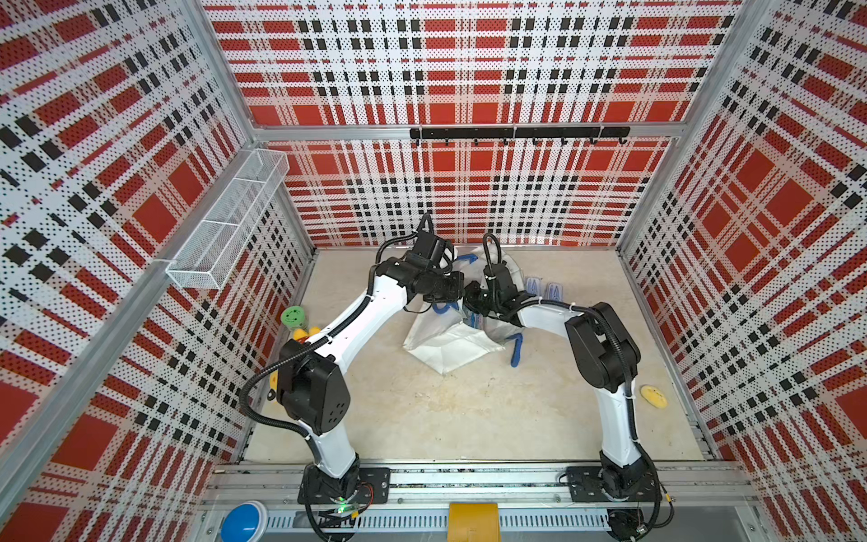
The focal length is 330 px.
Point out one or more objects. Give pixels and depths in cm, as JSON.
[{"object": "black hook rail", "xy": [475, 133], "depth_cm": 88.5}, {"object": "white wire mesh basket", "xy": [204, 260], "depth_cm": 69.5}, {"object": "blue round button", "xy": [250, 514], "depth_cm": 70.2}, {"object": "green round toy", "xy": [293, 316], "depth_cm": 99.5}]
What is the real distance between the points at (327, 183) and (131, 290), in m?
0.610
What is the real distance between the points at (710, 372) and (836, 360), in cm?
30.3
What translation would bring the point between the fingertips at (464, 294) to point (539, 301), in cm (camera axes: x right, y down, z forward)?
15.5, 0.7, -13.7
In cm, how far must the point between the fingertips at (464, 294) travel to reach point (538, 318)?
21.1
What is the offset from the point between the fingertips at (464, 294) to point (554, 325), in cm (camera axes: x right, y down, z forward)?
17.2, 5.3, -18.8
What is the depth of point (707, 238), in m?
0.863
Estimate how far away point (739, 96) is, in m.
0.768
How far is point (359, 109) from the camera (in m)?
0.884
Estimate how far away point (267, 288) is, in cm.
100.7
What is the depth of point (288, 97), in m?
0.856
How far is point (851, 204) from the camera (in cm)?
55.3
